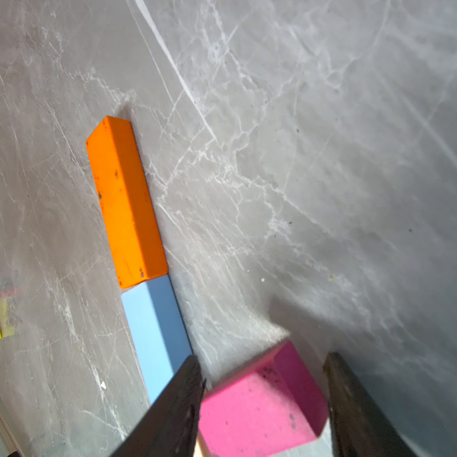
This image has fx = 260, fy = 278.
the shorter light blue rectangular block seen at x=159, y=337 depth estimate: 132 millimetres
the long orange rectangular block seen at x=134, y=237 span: 88 millimetres
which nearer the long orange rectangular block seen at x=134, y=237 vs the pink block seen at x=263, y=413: the pink block
